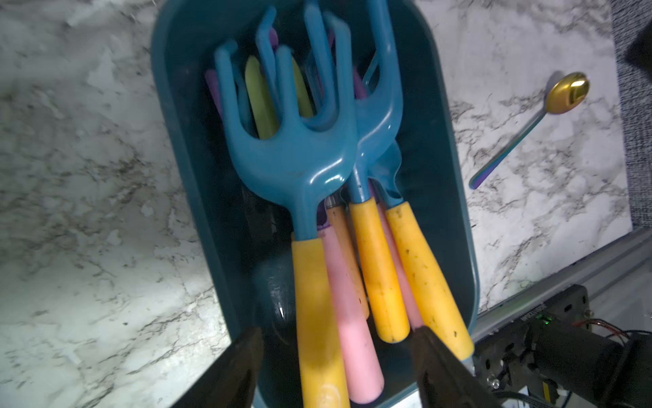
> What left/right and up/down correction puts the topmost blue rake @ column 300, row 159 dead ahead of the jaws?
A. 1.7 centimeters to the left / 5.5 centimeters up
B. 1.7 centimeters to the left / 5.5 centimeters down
A.
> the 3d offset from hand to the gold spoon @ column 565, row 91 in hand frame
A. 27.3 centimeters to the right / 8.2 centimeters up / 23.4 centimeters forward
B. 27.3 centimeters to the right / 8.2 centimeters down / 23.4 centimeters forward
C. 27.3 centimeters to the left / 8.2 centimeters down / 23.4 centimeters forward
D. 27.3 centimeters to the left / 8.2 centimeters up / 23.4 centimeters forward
A.
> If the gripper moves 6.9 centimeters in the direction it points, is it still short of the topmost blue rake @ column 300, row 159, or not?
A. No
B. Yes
A.
